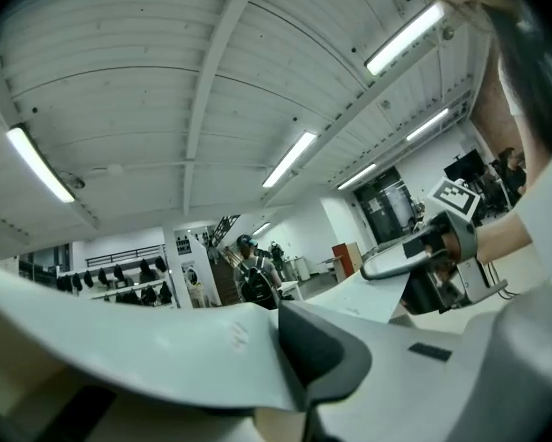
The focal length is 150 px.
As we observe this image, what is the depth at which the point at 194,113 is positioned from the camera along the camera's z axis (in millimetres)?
1152

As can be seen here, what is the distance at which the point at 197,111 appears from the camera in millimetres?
1150

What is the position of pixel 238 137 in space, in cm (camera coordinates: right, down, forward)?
(-49.9, -115.4, 189.9)

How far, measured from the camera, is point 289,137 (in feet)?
7.37

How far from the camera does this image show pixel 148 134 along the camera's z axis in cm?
124.3

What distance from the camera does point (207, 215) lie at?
324.6cm

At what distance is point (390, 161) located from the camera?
13.725 ft

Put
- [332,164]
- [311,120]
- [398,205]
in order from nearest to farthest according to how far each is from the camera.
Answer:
[311,120], [332,164], [398,205]

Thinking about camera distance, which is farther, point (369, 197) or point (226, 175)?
point (369, 197)

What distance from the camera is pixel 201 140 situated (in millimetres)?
1689

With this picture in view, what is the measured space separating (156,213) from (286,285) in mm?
2964

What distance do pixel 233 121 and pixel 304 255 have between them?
4175 mm

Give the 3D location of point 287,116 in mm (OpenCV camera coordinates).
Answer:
(171, -1420, 1839)

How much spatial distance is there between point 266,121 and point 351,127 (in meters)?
1.67

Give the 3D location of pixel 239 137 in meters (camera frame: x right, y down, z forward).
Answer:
(-0.486, -1.157, 1.906)

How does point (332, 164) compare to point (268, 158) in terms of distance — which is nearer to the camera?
point (268, 158)

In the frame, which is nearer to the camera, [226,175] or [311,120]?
[311,120]

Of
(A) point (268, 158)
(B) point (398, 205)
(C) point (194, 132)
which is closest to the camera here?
(C) point (194, 132)

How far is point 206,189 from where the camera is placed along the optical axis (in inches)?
106.66

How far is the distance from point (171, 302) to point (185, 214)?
1.77 metres

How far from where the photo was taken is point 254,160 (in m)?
2.48

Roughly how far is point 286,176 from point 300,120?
53.29 inches

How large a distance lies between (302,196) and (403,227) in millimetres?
3907
